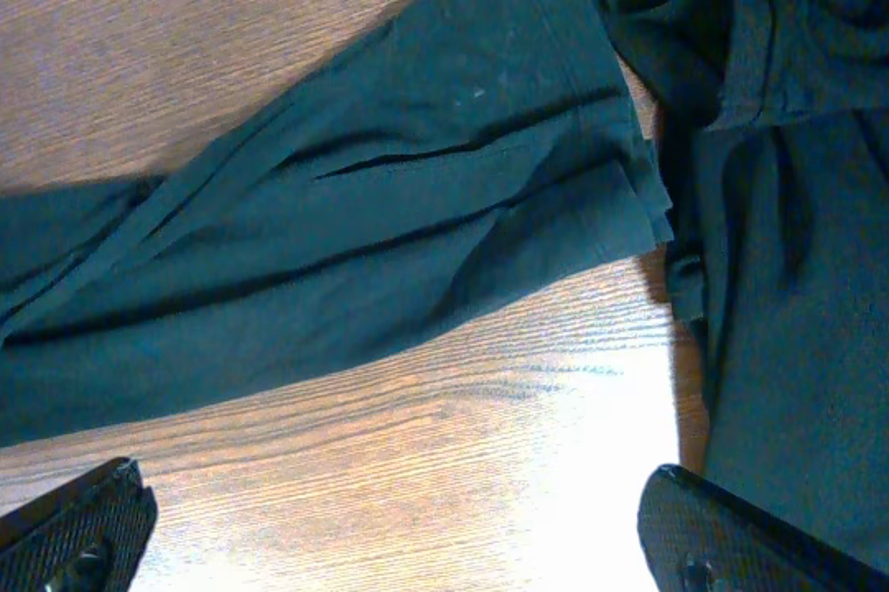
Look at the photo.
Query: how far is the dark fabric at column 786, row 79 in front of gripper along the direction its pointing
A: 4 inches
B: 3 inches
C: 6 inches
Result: C
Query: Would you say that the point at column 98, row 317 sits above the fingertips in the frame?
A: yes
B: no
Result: A
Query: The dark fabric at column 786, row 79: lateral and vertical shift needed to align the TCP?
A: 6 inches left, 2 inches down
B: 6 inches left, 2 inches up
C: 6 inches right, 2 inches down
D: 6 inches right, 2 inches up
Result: D
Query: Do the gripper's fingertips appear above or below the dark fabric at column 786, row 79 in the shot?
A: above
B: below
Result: B
